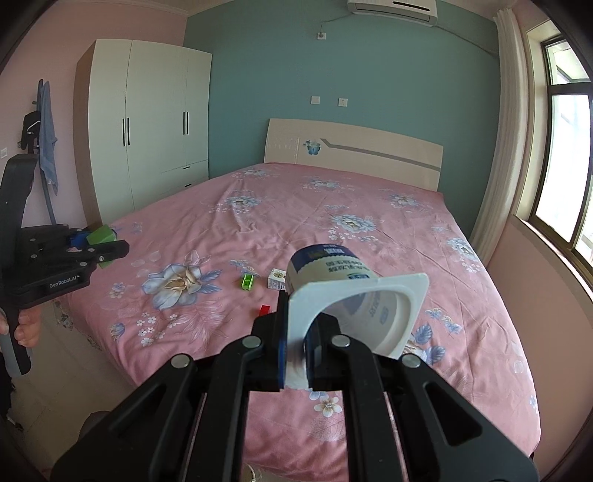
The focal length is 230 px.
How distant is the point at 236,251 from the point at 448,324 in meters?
0.716

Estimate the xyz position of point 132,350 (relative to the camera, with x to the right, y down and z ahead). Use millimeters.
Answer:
(-369, 247, 381)

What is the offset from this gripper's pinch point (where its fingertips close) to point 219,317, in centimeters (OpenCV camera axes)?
(-18.0, 14.4, 38.2)

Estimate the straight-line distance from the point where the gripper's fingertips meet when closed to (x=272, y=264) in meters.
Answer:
0.599

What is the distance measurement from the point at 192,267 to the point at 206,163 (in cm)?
244.7

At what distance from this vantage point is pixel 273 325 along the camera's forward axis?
90mm

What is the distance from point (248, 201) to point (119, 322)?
95.7 centimetres

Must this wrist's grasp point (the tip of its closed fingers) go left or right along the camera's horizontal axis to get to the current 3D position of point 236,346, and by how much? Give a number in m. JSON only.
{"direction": "left", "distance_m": 0.022}

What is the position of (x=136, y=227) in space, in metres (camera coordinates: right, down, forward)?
(-0.726, -0.073, 0.867)

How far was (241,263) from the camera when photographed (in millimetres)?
714

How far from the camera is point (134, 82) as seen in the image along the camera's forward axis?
4.234ft

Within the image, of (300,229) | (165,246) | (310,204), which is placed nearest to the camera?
(165,246)

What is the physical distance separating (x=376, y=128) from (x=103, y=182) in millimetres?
2555

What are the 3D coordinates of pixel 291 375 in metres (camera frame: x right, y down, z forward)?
(-0.001, 0.066, 0.100)

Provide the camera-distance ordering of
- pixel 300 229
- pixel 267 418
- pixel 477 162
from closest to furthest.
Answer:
pixel 267 418, pixel 300 229, pixel 477 162

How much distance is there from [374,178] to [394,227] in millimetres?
1045

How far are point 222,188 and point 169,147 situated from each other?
1.262 meters

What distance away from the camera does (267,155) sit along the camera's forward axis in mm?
2293

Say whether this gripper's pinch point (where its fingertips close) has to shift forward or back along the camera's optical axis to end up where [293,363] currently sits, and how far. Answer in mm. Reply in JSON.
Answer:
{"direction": "back", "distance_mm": 32}

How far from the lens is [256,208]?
114.4 centimetres

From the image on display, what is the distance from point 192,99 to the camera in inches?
81.00

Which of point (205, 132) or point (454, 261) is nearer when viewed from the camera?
point (454, 261)

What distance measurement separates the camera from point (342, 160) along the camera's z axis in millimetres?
2059

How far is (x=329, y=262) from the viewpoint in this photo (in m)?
0.108

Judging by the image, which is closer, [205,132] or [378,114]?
[378,114]

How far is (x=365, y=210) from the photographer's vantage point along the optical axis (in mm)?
1235

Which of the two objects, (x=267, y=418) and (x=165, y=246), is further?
(x=165, y=246)
